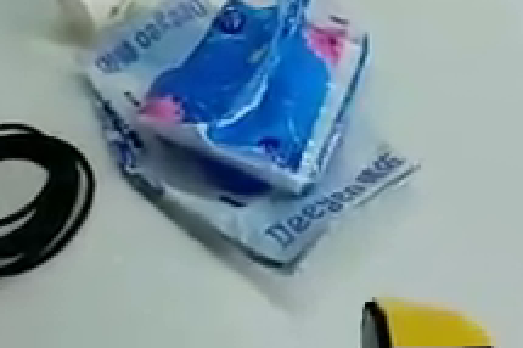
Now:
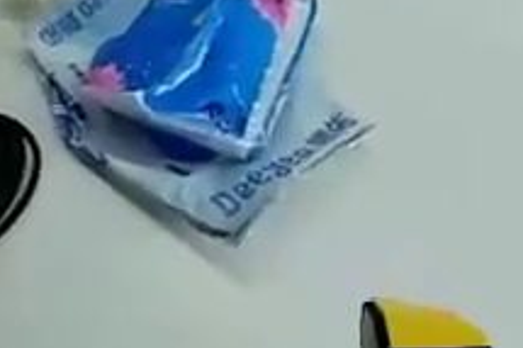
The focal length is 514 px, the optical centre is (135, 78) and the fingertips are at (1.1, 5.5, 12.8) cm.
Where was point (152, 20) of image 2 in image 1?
[208, 54]
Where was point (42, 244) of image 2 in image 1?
[93, 265]
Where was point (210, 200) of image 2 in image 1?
[265, 232]
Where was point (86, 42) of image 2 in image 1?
[143, 72]
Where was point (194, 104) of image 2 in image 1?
[251, 138]
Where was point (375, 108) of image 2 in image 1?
[423, 149]
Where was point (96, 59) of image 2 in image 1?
[152, 89]
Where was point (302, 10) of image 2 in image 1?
[354, 52]
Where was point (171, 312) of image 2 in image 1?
[221, 336]
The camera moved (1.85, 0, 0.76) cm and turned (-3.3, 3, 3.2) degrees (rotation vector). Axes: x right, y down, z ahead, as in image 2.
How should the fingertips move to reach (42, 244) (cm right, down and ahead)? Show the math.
Same point in image 1: (93, 265)
Lens distortion: too large to triangulate
Estimated depth ~ 24.7 cm
Right of the camera ~ -4.7 cm
Down from the camera ~ 8.4 cm
From the fingertips = (right, down, depth) - fingertips = (-4.7, 8.4, 24.7) - (1.1, 5.5, 12.8) = (-5.8, 2.9, 11.9) cm
If I closed now, would that point be between the fingertips? no
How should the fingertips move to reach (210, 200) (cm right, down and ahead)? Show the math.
Same point in image 1: (265, 232)
Lens distortion: too large to triangulate
Estimated depth ~ 22.4 cm
Right of the camera ~ 3.4 cm
Down from the camera ~ 5.5 cm
From the fingertips = (right, down, depth) - fingertips = (3.4, 5.5, 22.4) - (1.1, 5.5, 12.8) = (2.3, 0.0, 9.6) cm
If I closed now, would that point be between the fingertips? no
